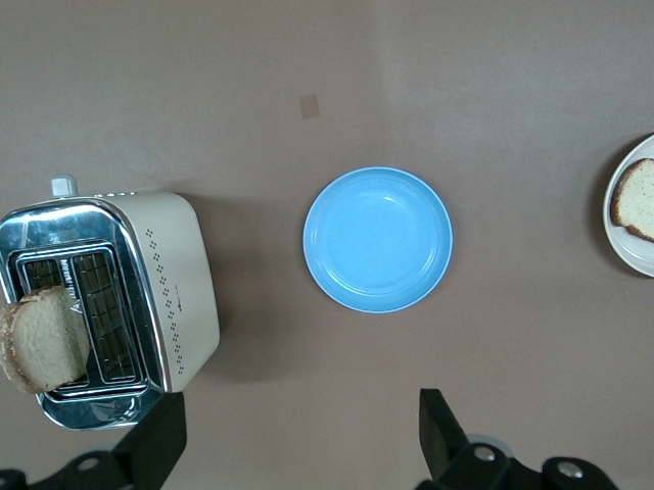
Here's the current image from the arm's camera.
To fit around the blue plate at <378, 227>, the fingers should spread 19.9 centimeters.
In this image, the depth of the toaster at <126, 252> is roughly 38.9 centimeters.
